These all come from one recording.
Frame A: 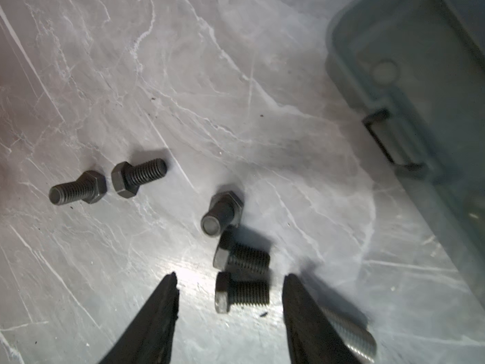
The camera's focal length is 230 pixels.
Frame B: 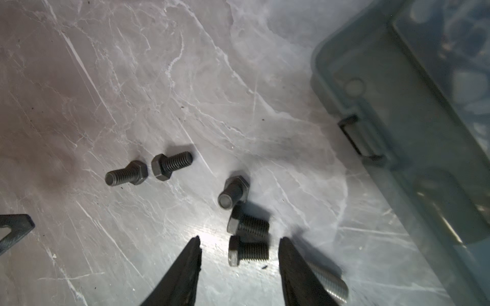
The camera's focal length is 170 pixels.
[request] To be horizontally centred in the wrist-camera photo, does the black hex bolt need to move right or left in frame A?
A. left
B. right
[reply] B
